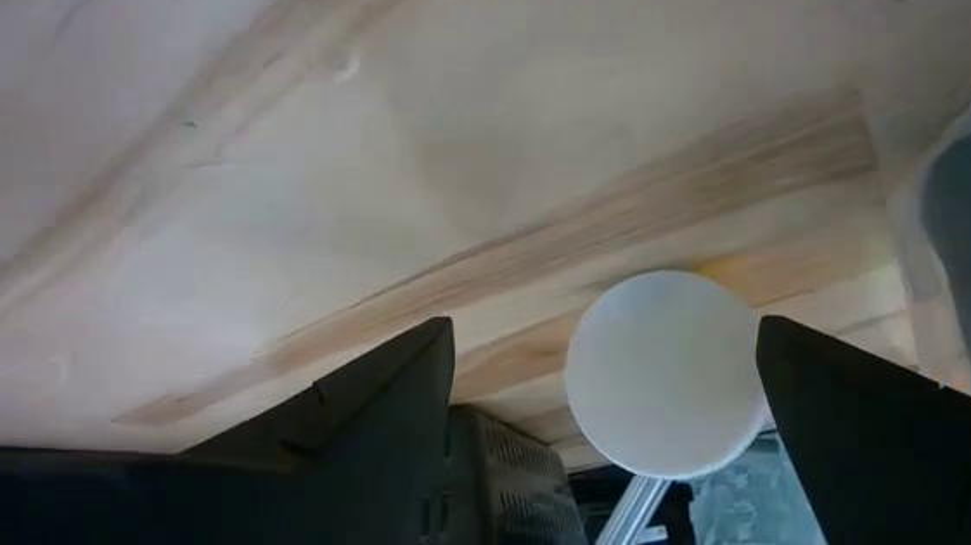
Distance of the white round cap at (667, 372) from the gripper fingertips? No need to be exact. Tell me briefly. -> Looks like 2cm.
